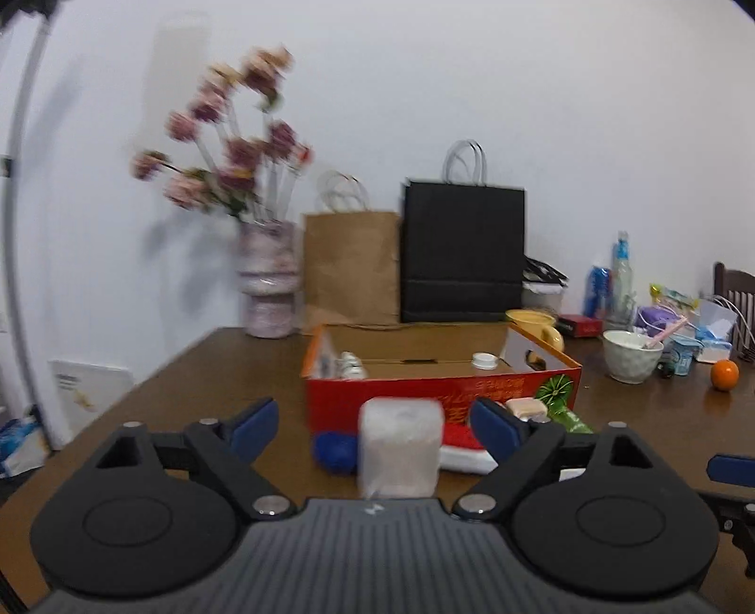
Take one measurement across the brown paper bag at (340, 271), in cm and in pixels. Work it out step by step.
Actual size ≈ 20.3 cm
Edge pixels: (304, 271), (398, 271)
Size in the image = 398 - 304 = 94 px
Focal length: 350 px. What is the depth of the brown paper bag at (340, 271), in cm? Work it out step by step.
Distance = focal length × actual size / size in the image = 350 × 20.3 / 94 = 75.6 cm
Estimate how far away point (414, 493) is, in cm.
26.9
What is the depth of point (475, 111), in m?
0.710
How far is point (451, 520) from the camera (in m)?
0.055
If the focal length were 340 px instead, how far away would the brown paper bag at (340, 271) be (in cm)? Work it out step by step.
Distance = focal length × actual size / size in the image = 340 × 20.3 / 94 = 73.4 cm
